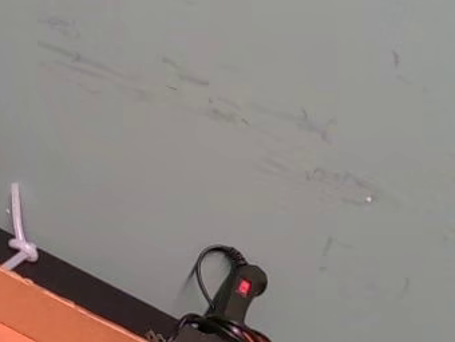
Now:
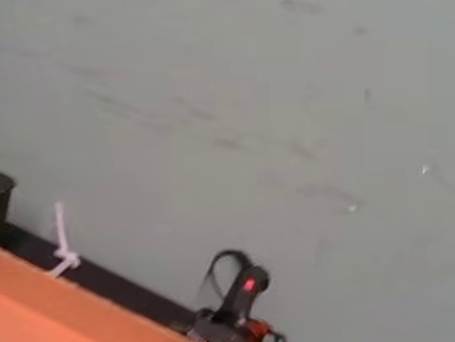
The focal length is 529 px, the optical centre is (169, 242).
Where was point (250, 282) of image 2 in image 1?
[245, 284]
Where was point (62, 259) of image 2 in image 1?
[16, 250]
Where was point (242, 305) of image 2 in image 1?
[235, 311]
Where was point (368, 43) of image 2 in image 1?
[401, 0]
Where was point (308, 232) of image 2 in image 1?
[314, 227]
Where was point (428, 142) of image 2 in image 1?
out of view
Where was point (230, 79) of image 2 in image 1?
[232, 39]
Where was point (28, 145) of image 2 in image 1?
out of view
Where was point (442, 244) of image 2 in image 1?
out of view
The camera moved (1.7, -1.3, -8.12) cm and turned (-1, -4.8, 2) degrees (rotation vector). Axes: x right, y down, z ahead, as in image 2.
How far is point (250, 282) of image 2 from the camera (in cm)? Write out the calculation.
Match in image 1: (245, 284)
Lens distortion: small
Without the rotation = (245, 284) rotated by (1, 4.8, -2) degrees = (292, 272)
Parallax in x = 292 - 250 = 42 px
Pixels from centre = 292 - 169 = 123 px
Depth = (focal length * move right - pixels from centre * move ahead) / parallax = (529 * 1.7 - 123 * (-8.12)) / 42 = (899.3 - (-998.76)) / 42 = 1898.06 / 42 = 45.2 cm
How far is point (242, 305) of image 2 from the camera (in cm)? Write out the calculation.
Match in image 1: (235, 311)
Lens distortion: small
Without the rotation = (235, 311) rotated by (1, 4.8, -2) degrees = (283, 299)
Parallax in x = 283 - 242 = 41 px
Pixels from centre = 283 - 169 = 114 px
Depth = (focal length * move right - pixels from centre * move ahead) / parallax = (529 * 1.7 - 114 * (-8.12)) / 41 = (899.3 - (-925.68)) / 41 = 1824.98 / 41 = 44.5 cm
